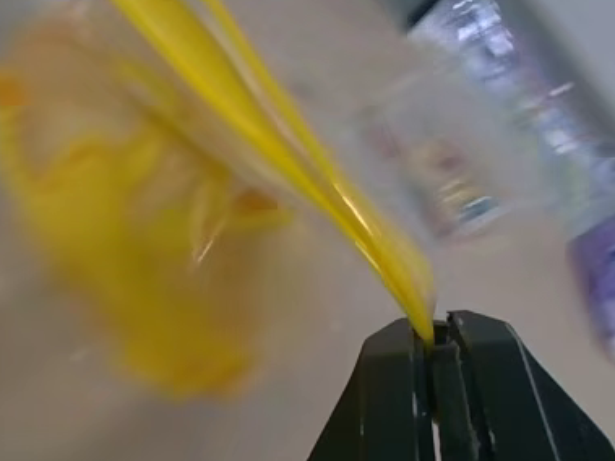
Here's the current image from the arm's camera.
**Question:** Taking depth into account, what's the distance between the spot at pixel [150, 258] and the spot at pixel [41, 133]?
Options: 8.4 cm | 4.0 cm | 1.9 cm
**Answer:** 4.0 cm

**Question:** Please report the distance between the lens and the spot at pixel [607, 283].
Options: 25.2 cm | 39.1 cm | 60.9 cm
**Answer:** 39.1 cm

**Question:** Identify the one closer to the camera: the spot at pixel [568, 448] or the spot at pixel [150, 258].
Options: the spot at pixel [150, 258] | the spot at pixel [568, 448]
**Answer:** the spot at pixel [568, 448]

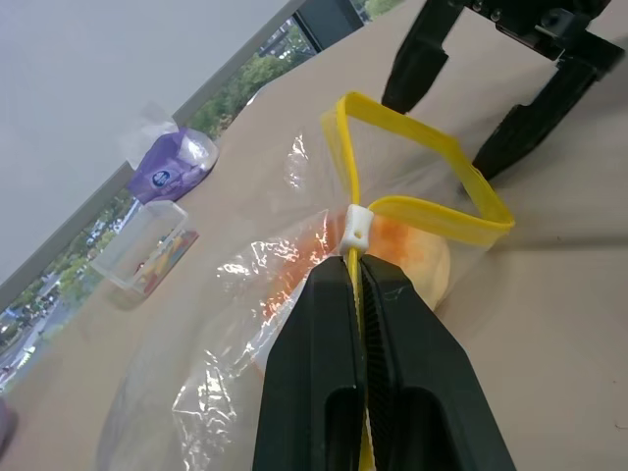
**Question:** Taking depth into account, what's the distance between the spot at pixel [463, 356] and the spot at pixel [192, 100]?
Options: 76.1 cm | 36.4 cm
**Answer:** 76.1 cm

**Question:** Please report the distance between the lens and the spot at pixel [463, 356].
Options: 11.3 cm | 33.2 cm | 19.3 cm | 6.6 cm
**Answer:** 6.6 cm

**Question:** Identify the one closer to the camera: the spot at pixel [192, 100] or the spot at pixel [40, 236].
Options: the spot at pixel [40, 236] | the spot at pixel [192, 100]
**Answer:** the spot at pixel [40, 236]

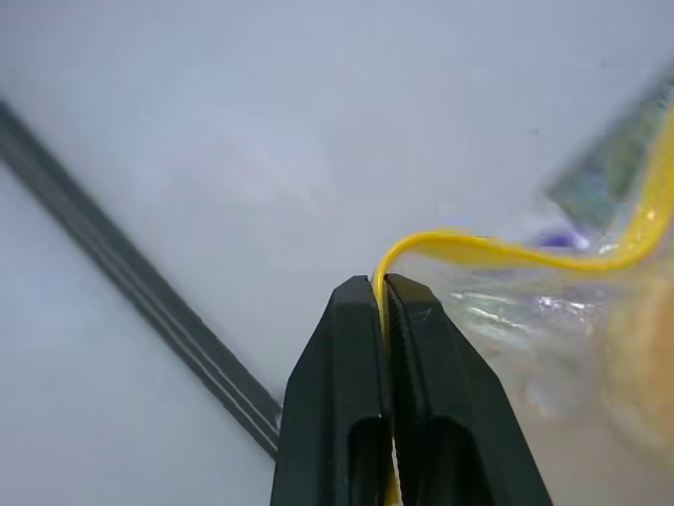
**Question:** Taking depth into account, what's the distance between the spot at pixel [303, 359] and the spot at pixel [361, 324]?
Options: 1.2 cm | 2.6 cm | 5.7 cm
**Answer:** 1.2 cm

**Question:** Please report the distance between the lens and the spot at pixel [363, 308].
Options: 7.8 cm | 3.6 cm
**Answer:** 7.8 cm

